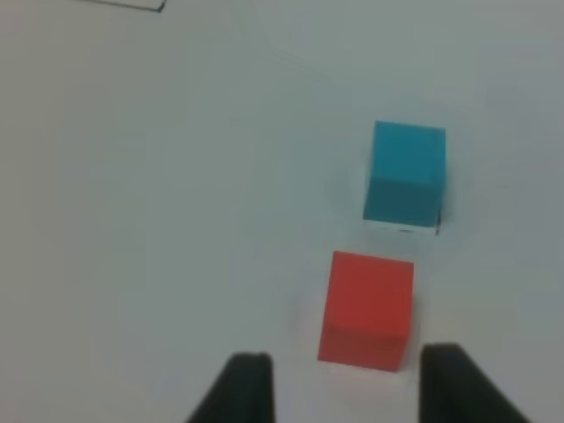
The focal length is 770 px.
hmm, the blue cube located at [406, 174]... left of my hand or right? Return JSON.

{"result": "right"}

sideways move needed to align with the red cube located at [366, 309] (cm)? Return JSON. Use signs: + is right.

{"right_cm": 2.2}

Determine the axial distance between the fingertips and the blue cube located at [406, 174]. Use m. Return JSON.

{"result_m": 0.275}

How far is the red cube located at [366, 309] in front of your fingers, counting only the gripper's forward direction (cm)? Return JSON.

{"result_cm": 20.1}

